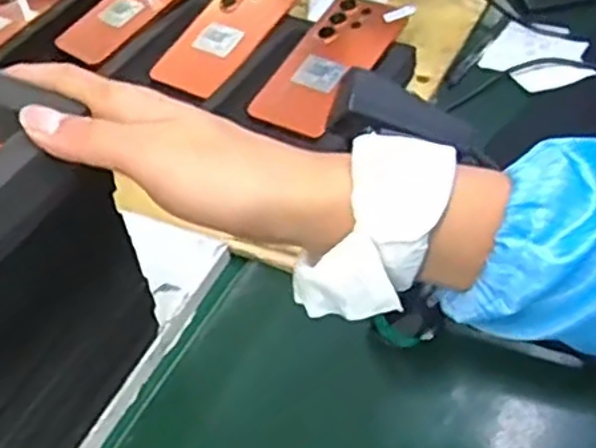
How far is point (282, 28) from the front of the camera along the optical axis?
0.769 meters

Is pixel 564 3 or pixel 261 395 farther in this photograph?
pixel 564 3

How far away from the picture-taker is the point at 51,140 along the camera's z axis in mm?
353

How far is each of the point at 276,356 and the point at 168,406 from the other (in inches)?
3.21

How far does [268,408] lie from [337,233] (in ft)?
0.728

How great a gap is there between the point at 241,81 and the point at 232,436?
1.124 ft

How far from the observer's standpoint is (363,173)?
0.350 m

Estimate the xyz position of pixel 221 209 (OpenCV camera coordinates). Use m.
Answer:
(-0.034, -0.006, 0.353)

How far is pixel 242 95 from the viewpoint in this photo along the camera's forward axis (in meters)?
0.717

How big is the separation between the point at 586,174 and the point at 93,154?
22.5 centimetres

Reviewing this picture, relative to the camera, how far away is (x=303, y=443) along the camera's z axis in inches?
20.50

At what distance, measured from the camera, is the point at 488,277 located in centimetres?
36.6

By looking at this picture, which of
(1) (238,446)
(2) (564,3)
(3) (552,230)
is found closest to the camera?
(3) (552,230)

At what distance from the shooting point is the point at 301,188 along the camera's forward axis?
13.73 inches

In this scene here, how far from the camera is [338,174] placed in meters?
0.350

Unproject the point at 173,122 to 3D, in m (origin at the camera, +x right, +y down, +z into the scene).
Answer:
(-0.054, -0.043, 0.346)

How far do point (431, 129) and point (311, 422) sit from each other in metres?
0.230

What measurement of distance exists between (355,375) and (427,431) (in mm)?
62

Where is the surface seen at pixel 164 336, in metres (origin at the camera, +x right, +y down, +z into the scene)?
(-0.095, 0.081, 0.560)

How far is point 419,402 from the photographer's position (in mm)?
541

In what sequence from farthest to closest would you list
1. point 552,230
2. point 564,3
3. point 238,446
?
point 564,3 → point 238,446 → point 552,230

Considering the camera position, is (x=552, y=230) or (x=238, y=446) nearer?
(x=552, y=230)
